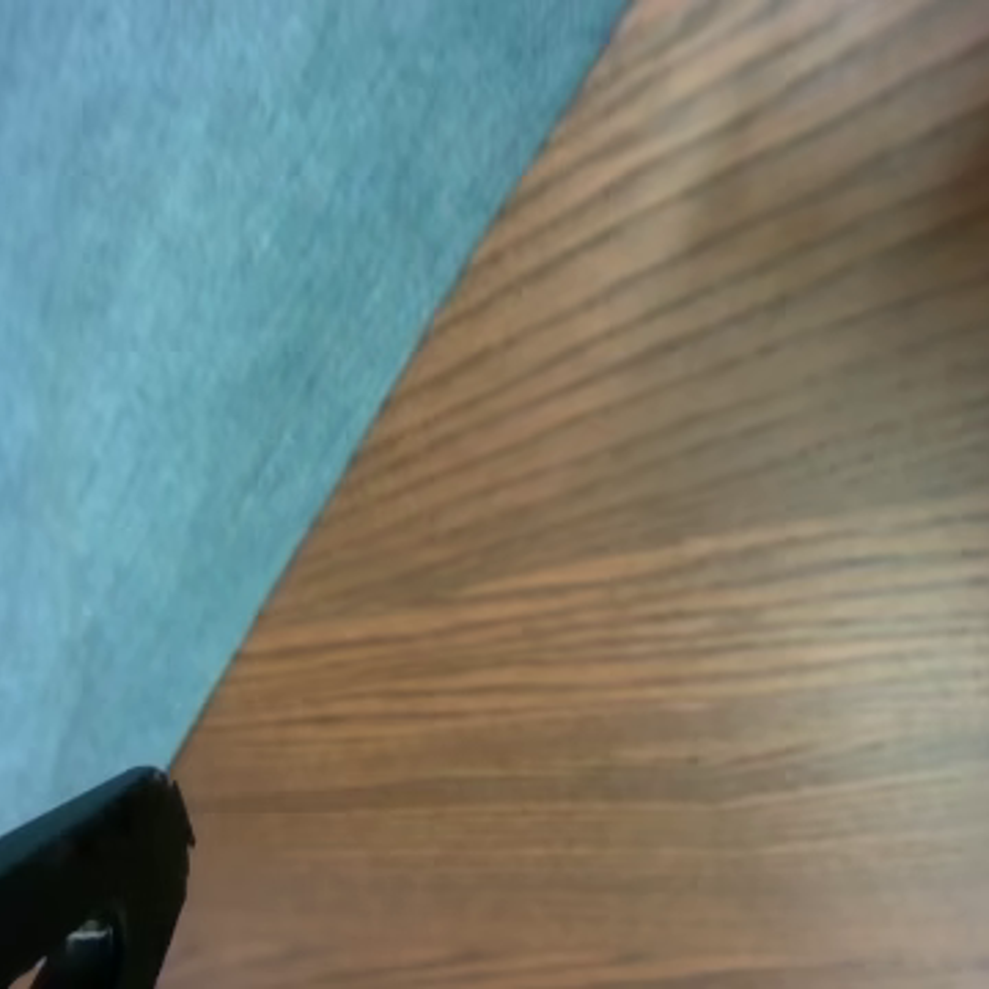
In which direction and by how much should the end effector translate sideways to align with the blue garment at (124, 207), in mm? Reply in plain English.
Around 135 millimetres left.

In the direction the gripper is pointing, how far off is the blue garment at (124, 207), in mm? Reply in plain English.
Roughly 187 millimetres.

